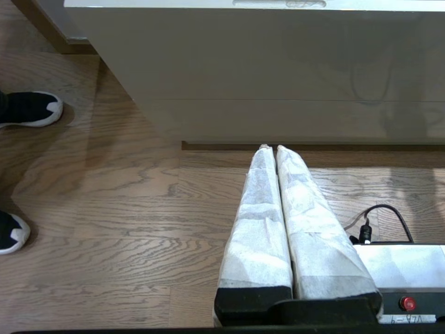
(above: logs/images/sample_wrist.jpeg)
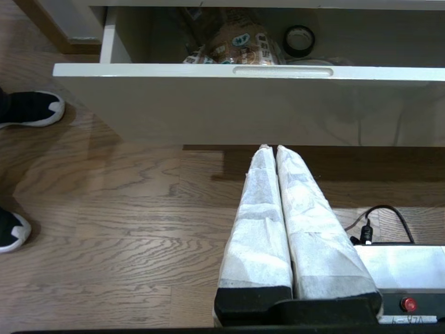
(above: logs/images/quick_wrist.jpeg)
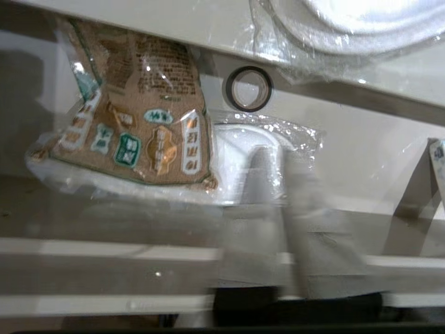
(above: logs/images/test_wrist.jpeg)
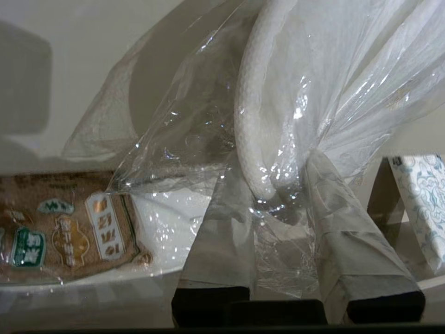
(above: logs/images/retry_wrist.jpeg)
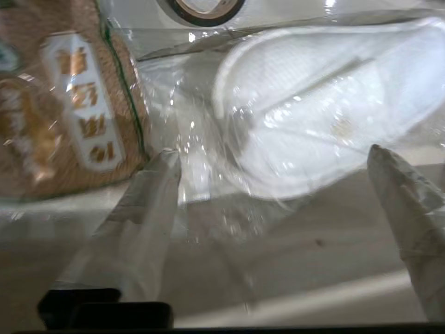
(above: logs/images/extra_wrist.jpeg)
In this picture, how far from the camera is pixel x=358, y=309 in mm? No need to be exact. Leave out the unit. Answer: 186
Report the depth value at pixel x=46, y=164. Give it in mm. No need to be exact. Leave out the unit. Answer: 193
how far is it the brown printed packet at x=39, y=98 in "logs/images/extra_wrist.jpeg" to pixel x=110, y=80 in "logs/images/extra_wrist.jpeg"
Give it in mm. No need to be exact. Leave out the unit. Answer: 38
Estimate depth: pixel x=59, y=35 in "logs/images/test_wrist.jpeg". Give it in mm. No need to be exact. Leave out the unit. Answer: 391
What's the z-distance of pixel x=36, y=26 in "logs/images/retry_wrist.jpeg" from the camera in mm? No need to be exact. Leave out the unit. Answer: 156
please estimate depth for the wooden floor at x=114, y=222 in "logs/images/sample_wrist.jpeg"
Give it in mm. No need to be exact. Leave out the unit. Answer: 947
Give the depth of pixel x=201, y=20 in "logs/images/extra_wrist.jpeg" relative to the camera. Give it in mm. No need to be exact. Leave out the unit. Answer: 237
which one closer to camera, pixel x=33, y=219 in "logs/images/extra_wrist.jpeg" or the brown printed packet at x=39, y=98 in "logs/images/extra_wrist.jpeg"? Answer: brown printed packet at x=39, y=98 in "logs/images/extra_wrist.jpeg"
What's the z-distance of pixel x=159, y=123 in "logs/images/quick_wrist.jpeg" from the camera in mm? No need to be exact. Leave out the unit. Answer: 510
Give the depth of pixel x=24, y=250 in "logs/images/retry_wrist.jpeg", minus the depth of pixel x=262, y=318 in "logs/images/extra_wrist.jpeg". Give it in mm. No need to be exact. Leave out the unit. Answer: 147
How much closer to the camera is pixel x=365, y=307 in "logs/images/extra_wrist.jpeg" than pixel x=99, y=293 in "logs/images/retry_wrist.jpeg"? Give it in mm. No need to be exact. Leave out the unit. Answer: 173
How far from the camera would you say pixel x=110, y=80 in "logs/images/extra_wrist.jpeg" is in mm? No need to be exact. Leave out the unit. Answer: 185
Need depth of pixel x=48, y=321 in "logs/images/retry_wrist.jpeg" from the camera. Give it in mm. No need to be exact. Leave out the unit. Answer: 329
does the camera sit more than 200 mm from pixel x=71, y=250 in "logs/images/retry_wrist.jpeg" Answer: yes
